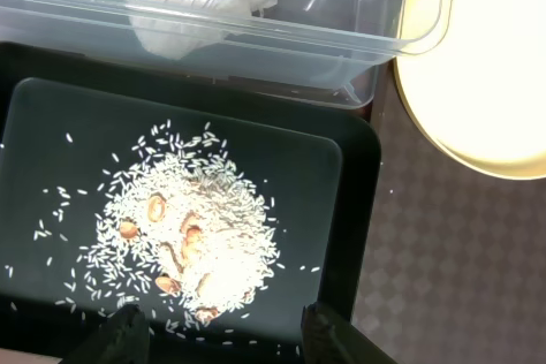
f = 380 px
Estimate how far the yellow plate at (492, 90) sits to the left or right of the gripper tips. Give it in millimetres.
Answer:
Right: 211mm.
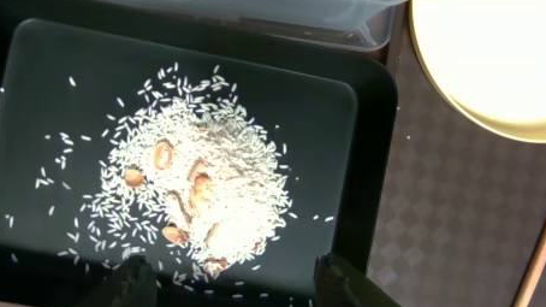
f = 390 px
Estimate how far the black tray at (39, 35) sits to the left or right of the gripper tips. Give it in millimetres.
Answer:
Left: 132mm.
